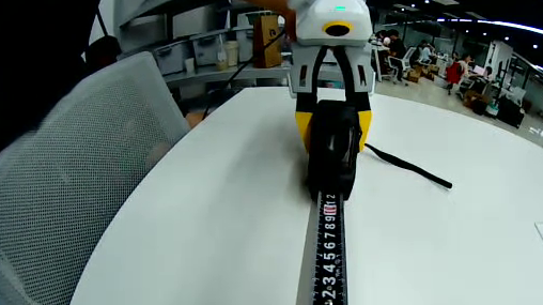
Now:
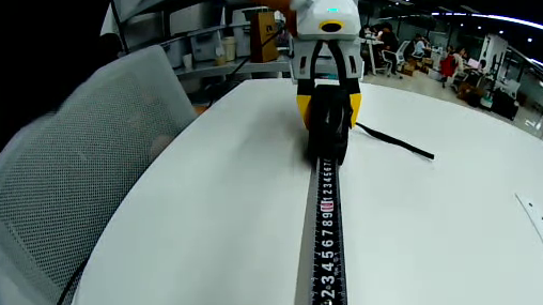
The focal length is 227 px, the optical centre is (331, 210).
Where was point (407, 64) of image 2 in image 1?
[413, 71]
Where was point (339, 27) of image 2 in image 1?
[347, 30]
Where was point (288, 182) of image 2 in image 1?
[285, 216]
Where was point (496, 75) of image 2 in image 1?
[502, 82]
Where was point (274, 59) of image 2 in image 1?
[277, 65]
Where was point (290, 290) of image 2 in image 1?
out of view
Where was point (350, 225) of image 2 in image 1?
[356, 273]
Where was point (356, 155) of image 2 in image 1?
[364, 182]
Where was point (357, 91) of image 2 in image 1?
[367, 108]
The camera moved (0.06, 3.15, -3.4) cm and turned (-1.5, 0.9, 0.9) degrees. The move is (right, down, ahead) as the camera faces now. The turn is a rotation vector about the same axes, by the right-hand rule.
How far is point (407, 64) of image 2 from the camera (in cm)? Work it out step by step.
Same point in image 1: (413, 71)
Lens distortion: too large to triangulate
Depth by eye ≈ 396.5 cm
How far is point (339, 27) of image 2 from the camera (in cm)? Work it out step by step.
Same point in image 1: (347, 30)
Lens distortion: too large to triangulate
Depth by eye ≈ 20.4 cm
